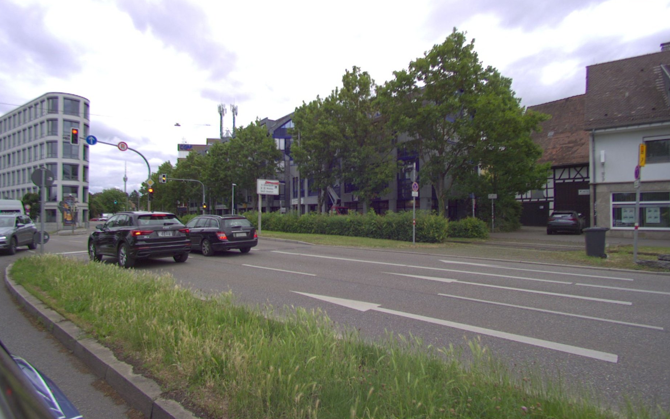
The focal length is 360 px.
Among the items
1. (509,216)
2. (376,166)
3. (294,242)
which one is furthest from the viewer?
(376,166)

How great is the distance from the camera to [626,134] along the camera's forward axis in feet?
68.8

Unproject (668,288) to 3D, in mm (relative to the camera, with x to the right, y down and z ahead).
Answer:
(6620, 1533, 7246)

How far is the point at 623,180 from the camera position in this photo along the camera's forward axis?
21061 mm

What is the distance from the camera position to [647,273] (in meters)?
9.23

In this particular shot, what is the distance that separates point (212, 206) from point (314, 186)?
2940 cm

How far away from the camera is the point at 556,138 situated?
3817 cm

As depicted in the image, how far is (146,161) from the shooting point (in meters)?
24.2

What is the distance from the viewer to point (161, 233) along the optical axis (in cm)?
1025

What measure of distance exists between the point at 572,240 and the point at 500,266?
1305 cm

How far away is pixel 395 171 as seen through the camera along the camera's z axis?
2974 cm

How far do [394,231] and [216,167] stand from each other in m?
41.4

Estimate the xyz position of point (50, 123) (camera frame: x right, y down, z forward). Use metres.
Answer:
(-45.92, -13.42, 57.69)

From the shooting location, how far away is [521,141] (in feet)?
66.5

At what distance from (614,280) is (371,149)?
74.8 feet

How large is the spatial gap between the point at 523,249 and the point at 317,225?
542 inches

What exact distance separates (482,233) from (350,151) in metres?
17.6

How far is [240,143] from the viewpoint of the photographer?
47.8 m

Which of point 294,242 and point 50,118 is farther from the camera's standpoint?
point 50,118

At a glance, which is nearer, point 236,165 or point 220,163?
point 236,165

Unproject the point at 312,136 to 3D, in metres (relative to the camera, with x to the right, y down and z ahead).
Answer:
(-2.21, -6.96, 35.45)

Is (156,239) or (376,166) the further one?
(376,166)

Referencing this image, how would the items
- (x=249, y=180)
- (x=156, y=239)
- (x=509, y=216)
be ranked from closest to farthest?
(x=156, y=239), (x=509, y=216), (x=249, y=180)
